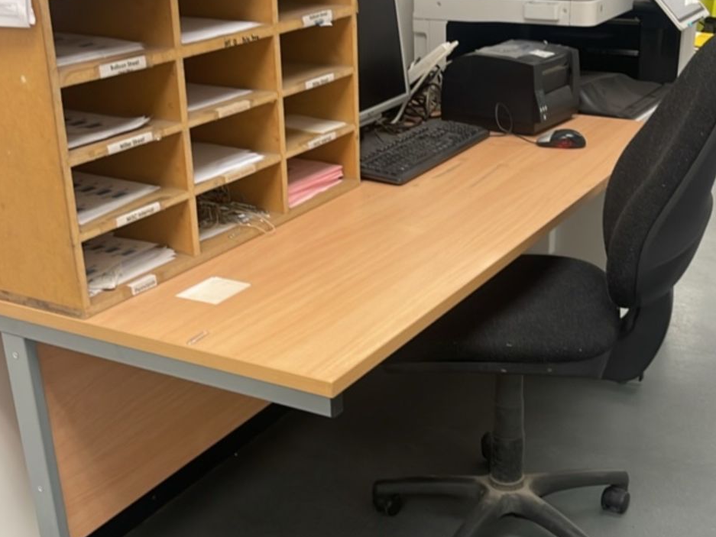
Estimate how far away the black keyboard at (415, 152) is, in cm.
242.6
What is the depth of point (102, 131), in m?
1.654
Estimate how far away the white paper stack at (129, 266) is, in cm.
175.9
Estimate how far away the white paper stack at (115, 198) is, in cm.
173.2
